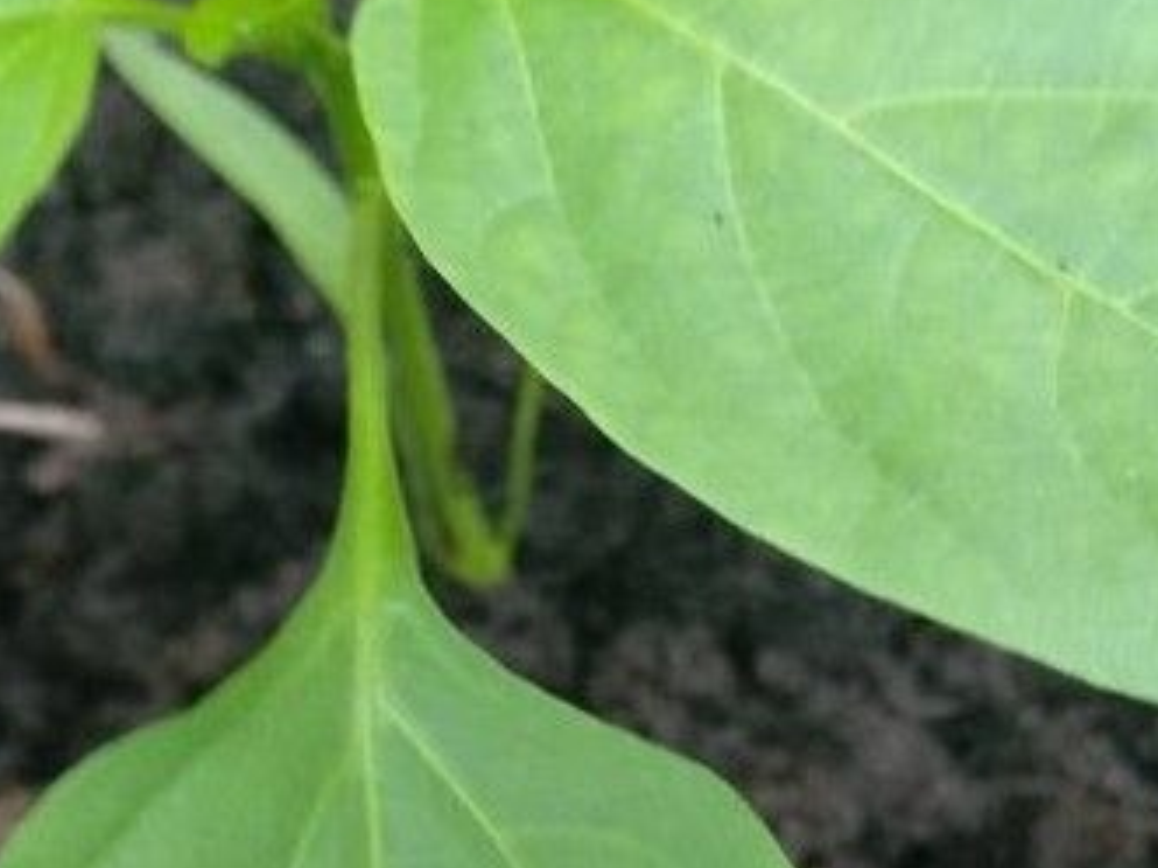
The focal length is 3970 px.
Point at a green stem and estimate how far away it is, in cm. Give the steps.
Pixel: (421, 362)
Endpoints: (316, 40), (491, 586)
Apparent span = √((491 − 316)² + (586 − 40)²) = 573 px
Actual span ≈ 4.5 cm
Distance = focal length × actual span ÷ apparent span = 3970 × 4.5 ÷ 573 = 31.2 cm
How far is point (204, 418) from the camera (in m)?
0.338
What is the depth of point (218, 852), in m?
0.263
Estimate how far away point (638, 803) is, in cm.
26.0
